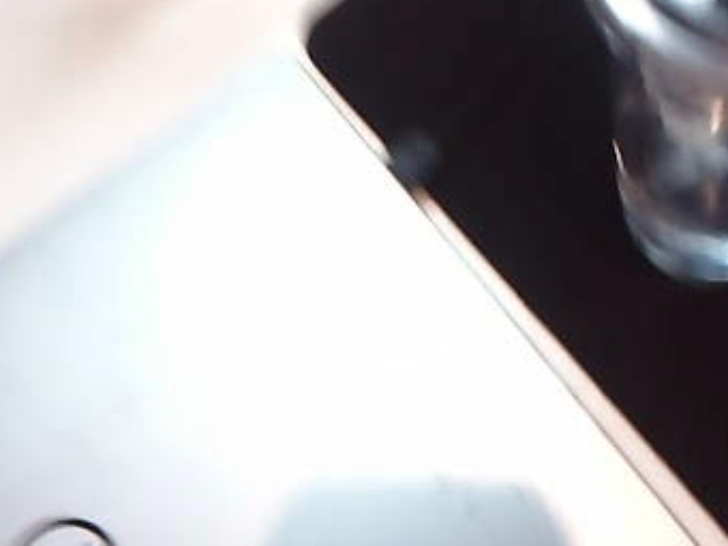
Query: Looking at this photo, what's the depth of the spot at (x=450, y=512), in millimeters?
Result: About 293 mm from the camera.
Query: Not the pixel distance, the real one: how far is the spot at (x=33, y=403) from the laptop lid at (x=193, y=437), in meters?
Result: The distance is about 0.058 m.
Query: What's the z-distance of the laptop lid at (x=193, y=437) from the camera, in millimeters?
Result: Roughly 315 mm from the viewpoint.
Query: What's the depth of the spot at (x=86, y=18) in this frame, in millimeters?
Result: Approximately 402 mm.
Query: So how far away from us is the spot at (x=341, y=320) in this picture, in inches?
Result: Maybe 12.5 in.
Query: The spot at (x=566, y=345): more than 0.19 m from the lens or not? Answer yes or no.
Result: yes
